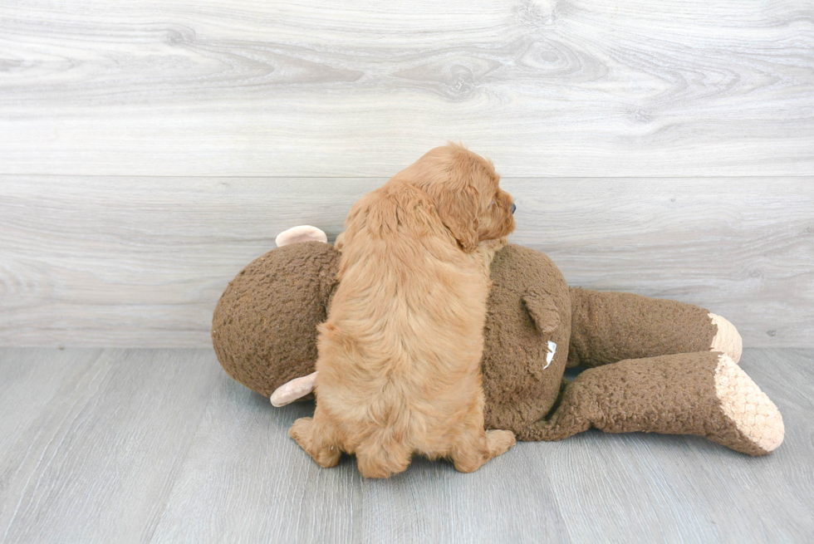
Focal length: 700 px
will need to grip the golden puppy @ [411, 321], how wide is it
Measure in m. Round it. 0.13 metres
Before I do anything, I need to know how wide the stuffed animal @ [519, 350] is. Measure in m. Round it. 0.18 metres
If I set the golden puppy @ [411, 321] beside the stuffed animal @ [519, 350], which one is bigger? The stuffed animal
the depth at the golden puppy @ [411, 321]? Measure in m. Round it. 0.57 metres
